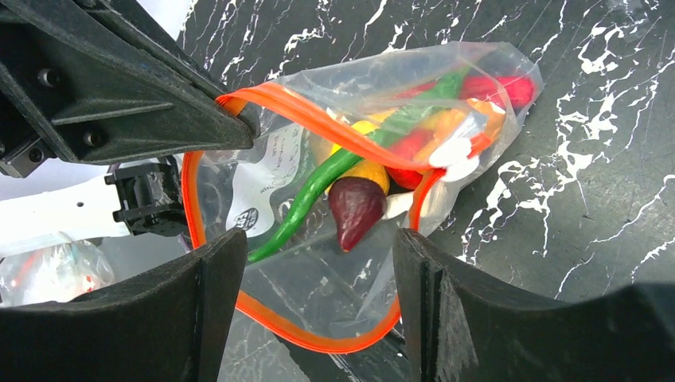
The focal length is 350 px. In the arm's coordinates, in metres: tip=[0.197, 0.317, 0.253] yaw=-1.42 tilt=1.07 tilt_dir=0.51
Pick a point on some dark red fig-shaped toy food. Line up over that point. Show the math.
Dark red fig-shaped toy food: at (357, 198)
Where the gripper would land: (451, 228)
Gap right in the image ≈ -0.044 m
Gap up in the image ≈ 0.025 m
Image right, in the arm's axes = (cos(yaw), sin(yaw)) = (cos(-1.42), sin(-1.42)) = (0.150, -0.989)
Image up, in the arm's axes = (-sin(yaw), cos(yaw)) = (0.989, 0.150)
Move = gap right × image right + gap up × image up = -0.044 × (0.150, -0.989) + 0.025 × (0.989, 0.150) = (0.018, 0.047) m
Goal = tip + move = (0.197, 0.317) + (0.018, 0.047) = (0.215, 0.364) m
Length of the move = √(0.018² + 0.047²) = 0.050 m
Lined up already (within 0.02 m)? 0.050 ≥ 0.02, so no
